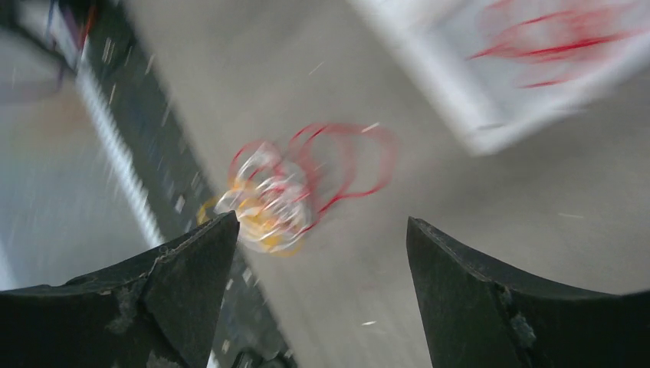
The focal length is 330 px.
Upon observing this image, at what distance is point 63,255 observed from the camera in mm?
503

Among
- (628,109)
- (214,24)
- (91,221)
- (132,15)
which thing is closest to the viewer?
(628,109)

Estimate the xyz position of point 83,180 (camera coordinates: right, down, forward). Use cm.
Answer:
(-34.9, -0.7, 47.1)

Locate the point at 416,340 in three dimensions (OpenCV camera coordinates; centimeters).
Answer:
(8.2, 14.2, 30.1)

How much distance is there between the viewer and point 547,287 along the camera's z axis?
0.234 feet

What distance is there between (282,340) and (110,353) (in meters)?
0.32

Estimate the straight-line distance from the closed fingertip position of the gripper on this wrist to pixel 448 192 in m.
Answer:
0.17

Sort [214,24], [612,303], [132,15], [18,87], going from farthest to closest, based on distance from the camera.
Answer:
[18,87] → [132,15] → [214,24] → [612,303]

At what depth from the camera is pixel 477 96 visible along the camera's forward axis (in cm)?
26.7

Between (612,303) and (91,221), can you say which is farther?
(91,221)

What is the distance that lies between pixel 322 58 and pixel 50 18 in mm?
362

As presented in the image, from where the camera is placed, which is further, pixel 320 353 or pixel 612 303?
pixel 320 353

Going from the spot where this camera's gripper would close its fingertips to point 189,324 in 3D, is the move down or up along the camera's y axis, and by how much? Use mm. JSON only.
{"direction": "down", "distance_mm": 26}

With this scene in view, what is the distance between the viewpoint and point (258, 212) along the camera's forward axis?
14.01 inches

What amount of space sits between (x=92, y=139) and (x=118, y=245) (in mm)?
153

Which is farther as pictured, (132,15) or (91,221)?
(91,221)

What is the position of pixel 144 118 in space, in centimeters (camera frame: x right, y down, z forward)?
(-23.1, -8.4, 41.7)

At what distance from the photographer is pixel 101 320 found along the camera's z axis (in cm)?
6.1

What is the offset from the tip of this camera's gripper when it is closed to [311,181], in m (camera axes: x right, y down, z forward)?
(-0.012, -0.021, 0.183)

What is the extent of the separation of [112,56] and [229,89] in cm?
19.7

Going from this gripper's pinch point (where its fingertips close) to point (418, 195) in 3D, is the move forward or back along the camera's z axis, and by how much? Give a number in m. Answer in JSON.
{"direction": "forward", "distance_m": 0.143}

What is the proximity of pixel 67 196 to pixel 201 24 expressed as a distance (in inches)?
13.21

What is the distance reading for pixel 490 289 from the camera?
75mm

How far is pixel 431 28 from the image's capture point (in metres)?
0.28

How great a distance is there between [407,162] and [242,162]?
0.18m

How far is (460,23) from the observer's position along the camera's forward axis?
268mm

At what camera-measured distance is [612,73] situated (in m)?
0.23
